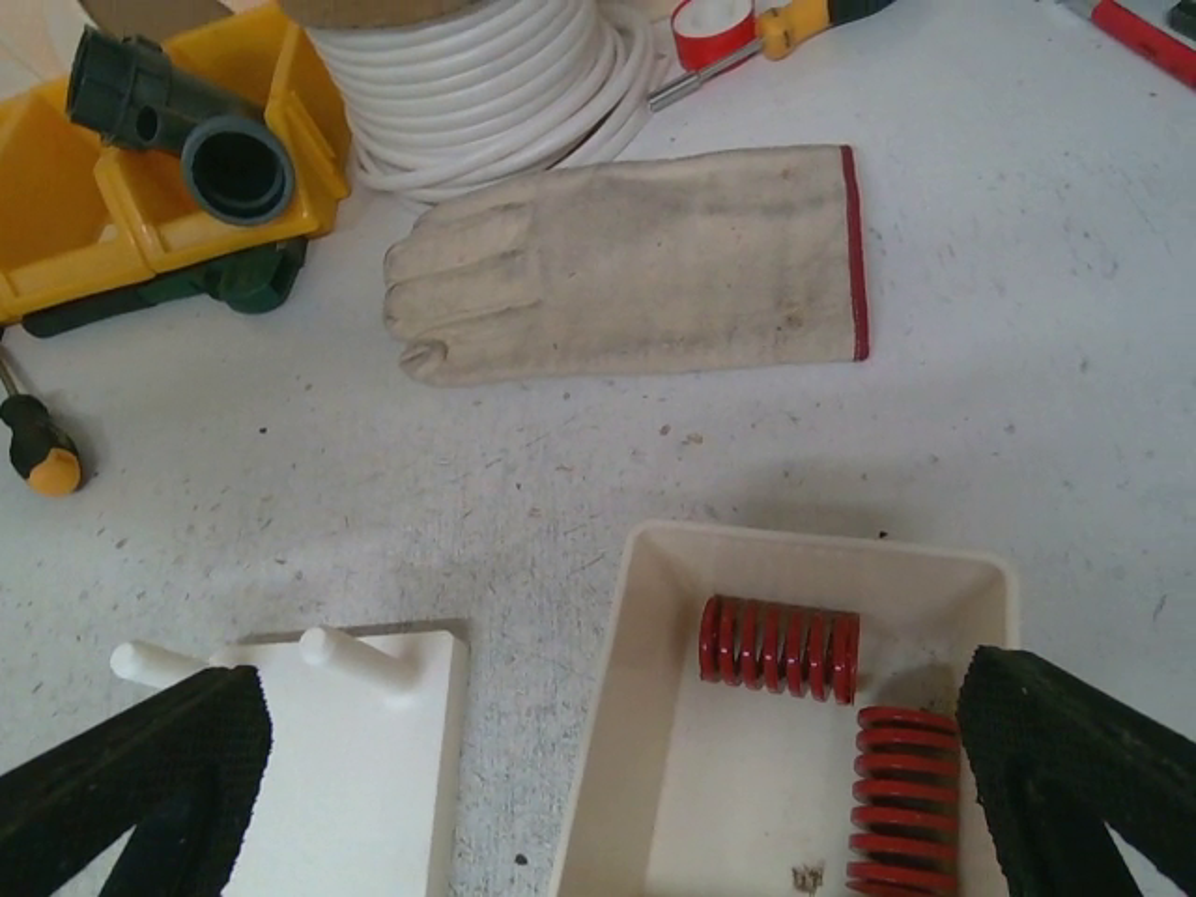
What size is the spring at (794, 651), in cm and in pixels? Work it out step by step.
True size ≈ 5.0 cm
Edge pixels: (700, 639), (856, 659)
Size in pixels = √((856 − 700)² + (659 − 639)²) = 157 px
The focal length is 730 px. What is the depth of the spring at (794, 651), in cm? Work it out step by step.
Depth = focal length × true size ÷ size in pixels = 730 × 5.0 ÷ 157 = 23.2 cm
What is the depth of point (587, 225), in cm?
37.0
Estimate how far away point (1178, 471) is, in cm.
25.7
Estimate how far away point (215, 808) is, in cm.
8.5
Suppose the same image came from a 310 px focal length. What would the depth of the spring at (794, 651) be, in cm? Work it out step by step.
Depth = focal length × true size ÷ size in pixels = 310 × 5.0 ÷ 157 = 9.9 cm
